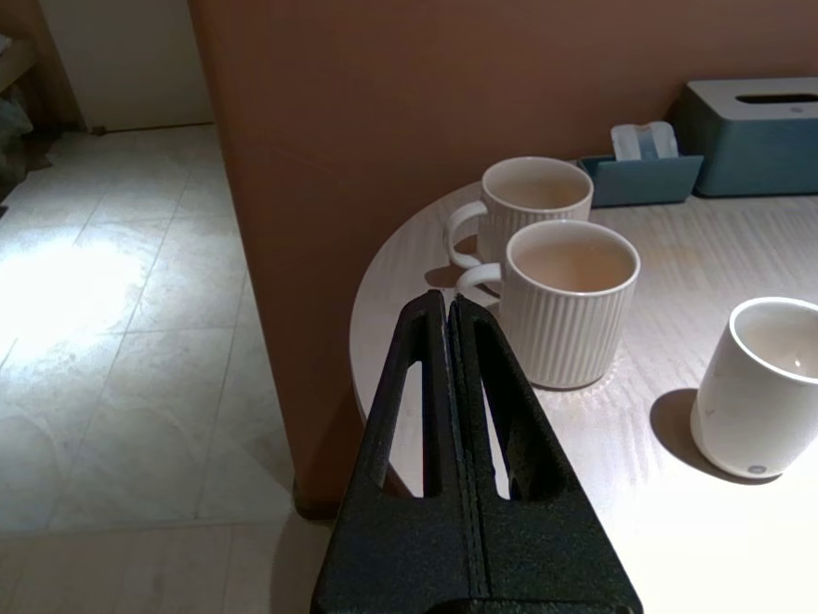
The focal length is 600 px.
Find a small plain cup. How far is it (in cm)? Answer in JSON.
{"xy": [780, 386], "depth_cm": 33.2}
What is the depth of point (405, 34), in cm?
62.9
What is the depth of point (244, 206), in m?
0.75
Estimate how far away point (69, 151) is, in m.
2.26
